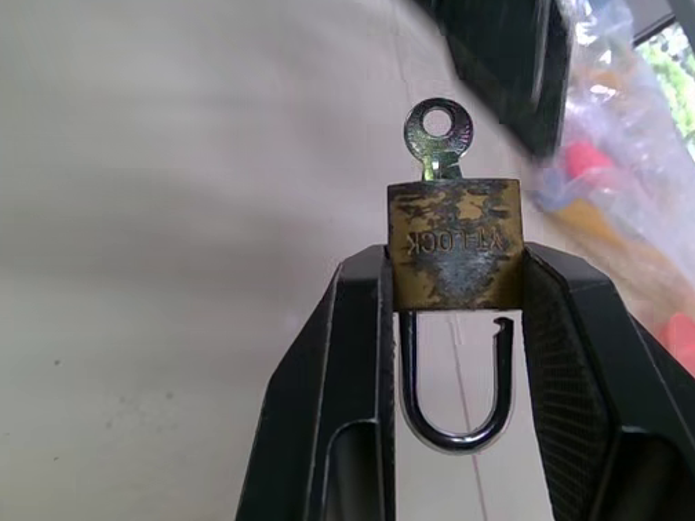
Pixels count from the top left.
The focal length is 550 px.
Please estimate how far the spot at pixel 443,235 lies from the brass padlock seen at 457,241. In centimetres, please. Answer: about 0.3 cm
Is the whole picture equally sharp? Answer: No, the middle of the picture is fairly clear, but the dark part at the top and the items at the right look blurry.
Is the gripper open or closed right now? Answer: The two jaws are closed on an object, with its body filling the gap between them.
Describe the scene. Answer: Two black gripper jaws hold a worn brass padlock upside down, with a key in it and its shackle open at the bottom. Behind it is a pale surface with a few dark specks and a thin line running across it. Clear plastic with pink and orange things in or behind it is at the right, and a bit of greenery shows in the top right corner.
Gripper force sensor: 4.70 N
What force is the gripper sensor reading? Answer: The gripper force sensor reads 4.70 N.
